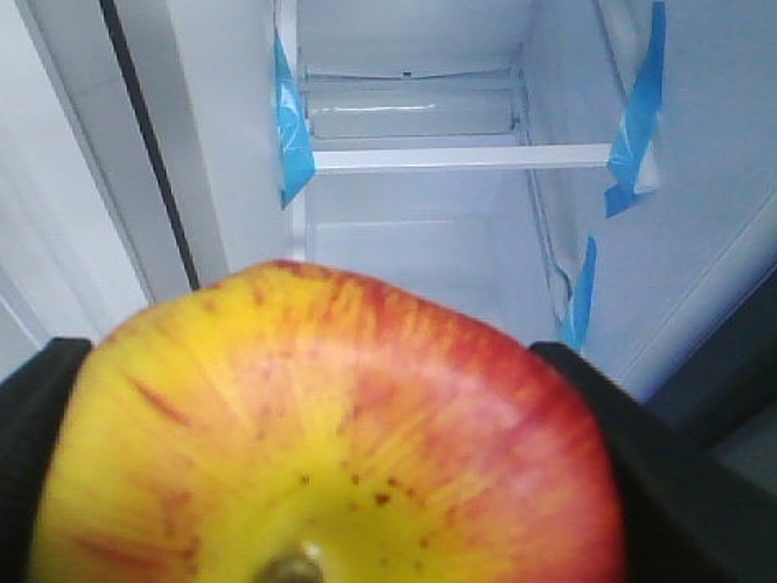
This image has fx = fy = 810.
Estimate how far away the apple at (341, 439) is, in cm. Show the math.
Actual span ≈ 5.9 cm
Endpoints: (58, 439), (601, 439)
Apparent span = 601 - 58 = 543 px
Distance = focal length · actual span / apparent span = 810 · 5.9 / 543 = 8.8 cm
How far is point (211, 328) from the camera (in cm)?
9.0
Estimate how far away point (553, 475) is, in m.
0.084
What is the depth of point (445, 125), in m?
1.063
